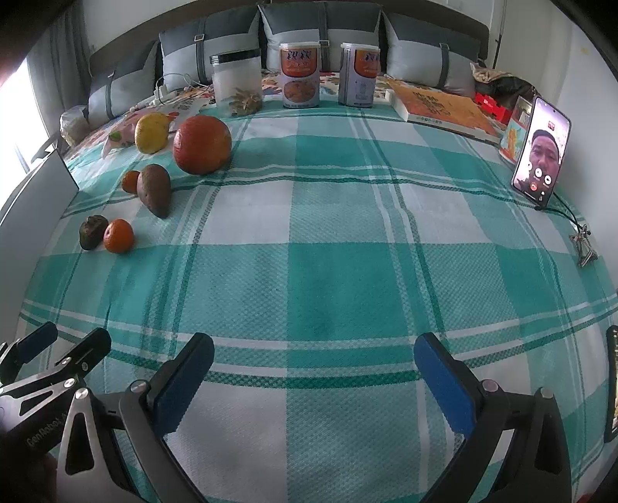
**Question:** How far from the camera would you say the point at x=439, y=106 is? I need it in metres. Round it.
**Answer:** 0.32 m

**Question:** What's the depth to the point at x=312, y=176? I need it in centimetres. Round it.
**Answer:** 22 cm

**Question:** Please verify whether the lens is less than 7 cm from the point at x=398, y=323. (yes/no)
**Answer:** no

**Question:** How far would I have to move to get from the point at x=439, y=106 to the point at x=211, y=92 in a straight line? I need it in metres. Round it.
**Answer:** 0.83 m

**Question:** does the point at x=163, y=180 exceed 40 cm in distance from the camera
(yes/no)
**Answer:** no

